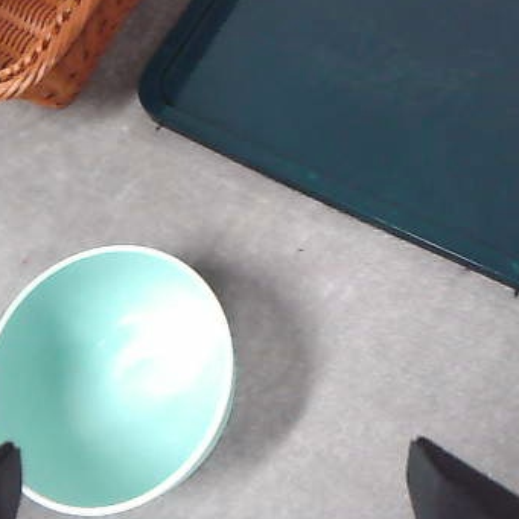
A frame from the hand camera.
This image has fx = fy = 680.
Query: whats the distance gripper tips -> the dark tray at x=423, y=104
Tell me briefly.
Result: About 29 cm.
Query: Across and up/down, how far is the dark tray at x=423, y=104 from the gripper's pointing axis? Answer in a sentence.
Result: You'd move 11 cm right and 4 cm up.
